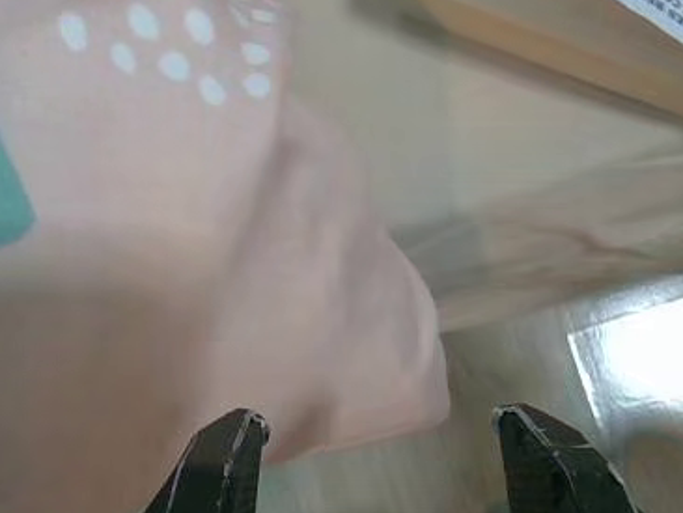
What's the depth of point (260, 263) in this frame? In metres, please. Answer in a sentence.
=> From the lens, point (260, 263) is about 0.182 metres away.
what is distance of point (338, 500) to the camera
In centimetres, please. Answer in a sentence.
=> Along the camera's viewing axis, point (338, 500) is 64.6 centimetres out.
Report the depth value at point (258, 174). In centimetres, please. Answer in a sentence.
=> Seen from the camera, point (258, 174) lies at a depth of 17.8 centimetres.
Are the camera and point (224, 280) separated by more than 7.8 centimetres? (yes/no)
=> Yes.
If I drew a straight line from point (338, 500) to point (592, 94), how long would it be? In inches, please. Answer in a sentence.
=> The segment joining point (338, 500) and point (592, 94) has a length of 19.3 inches.
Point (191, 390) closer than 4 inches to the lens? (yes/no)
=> No.
